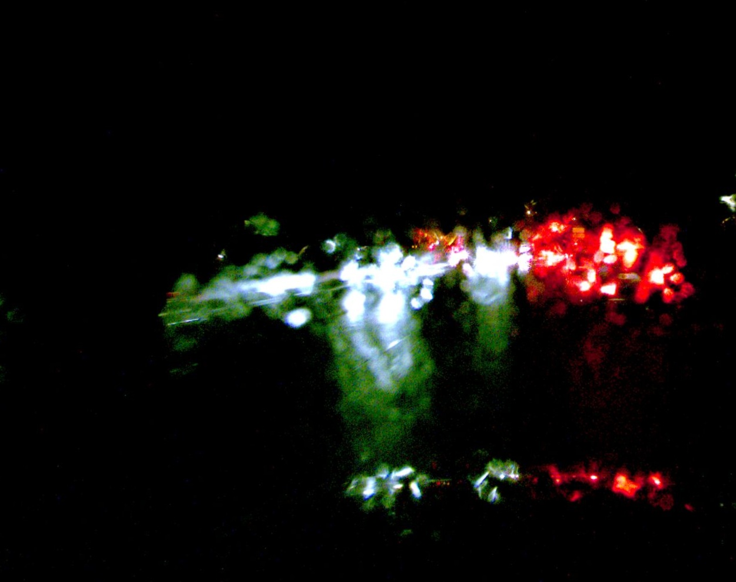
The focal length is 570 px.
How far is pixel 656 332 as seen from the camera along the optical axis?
9.73 meters

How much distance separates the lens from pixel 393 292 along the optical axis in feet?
80.9

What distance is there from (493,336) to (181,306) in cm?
517

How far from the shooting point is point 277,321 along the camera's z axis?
14.1 meters

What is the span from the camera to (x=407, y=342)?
10124 millimetres

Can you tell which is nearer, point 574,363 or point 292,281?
point 574,363

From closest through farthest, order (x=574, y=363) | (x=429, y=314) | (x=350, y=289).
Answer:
(x=574, y=363), (x=429, y=314), (x=350, y=289)

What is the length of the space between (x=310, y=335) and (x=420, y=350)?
2.86 meters

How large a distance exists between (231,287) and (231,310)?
733mm

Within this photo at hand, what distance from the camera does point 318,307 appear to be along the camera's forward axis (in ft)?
55.2

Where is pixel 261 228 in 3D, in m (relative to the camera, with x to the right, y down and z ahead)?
(-11.36, -7.07, 69.48)

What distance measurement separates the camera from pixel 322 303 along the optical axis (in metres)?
18.5

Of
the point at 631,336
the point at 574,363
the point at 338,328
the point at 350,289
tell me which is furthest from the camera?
the point at 350,289

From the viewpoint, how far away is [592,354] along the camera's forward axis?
801 centimetres

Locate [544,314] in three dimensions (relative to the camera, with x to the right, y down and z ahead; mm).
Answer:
(4280, 625, 13601)

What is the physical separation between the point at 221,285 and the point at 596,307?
10.3 m

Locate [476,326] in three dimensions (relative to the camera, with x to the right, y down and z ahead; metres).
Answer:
(2.22, 0.75, 11.84)

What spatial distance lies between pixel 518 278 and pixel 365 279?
24480 mm

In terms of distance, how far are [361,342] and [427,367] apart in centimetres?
269

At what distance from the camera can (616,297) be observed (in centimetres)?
1185

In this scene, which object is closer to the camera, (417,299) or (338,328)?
(338,328)

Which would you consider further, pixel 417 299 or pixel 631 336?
pixel 417 299

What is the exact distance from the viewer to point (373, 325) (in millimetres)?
12805
